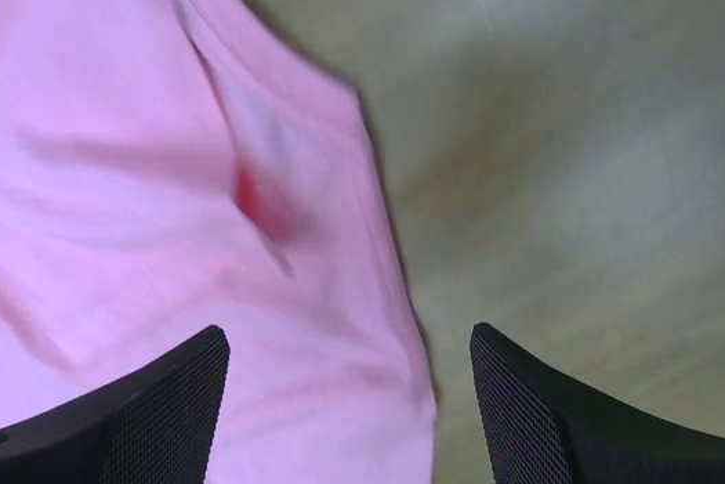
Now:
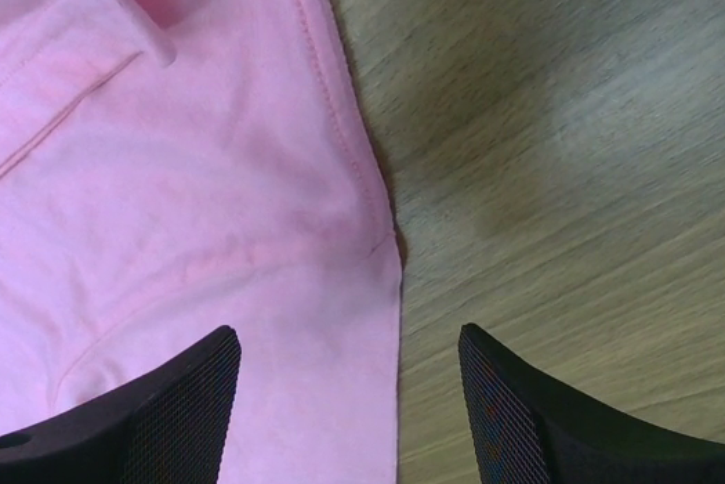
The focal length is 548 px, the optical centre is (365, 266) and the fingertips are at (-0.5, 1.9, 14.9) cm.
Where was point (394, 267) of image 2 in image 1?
[430, 407]
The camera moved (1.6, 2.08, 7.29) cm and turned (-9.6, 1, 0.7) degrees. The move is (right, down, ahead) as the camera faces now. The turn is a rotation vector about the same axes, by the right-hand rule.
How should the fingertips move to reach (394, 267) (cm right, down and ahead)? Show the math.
Same point in image 1: (430, 407)
Lens distortion: small
With the camera's turn undone = (430, 407) rotated by (9.6, -1, -0.7) degrees = (420, 311)
Shift in y = 311 - 267 = 44 px
Pixels from centre = 311 - 266 = 45 px
Depth = (focal length × move down - pixels from centre × move ahead) / shift = (548 × 2.08 - 45 × 7.29) / 44 = (1139.84 - 328.05) / 44 = 811.79 / 44 = 18.4 cm
Right of the camera = (x - centre x) × depth / focal length = (394 - 365) × 18.4 / 548 = 1.0 cm
Down from the camera = (y - centre y) × depth / focal length = (267 - 266) × 18.4 / 548 = 0.0 cm
Offset = (right, down, depth) - fingertips = (1.0, 0.0, 18.4) - (-0.5, 1.9, 14.9) = (1.5, -1.9, 3.5) cm
If I closed now, would that point be between the fingertips? no
